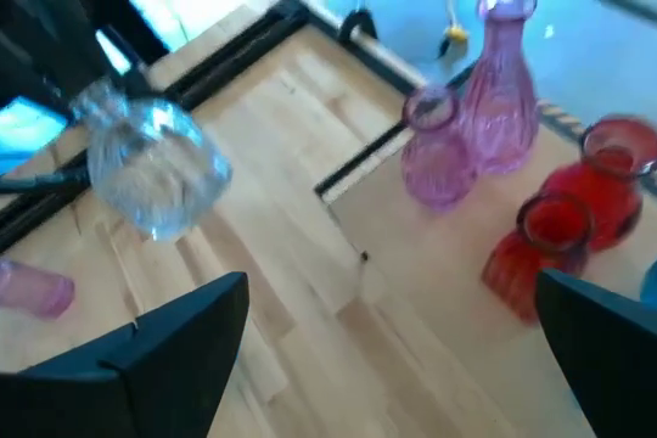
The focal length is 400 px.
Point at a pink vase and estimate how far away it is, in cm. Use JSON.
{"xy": [500, 101], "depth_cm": 28.6}
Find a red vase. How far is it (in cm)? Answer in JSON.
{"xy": [546, 243], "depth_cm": 20.3}
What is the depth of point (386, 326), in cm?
45.9
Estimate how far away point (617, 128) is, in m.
0.229
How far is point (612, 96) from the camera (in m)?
1.457
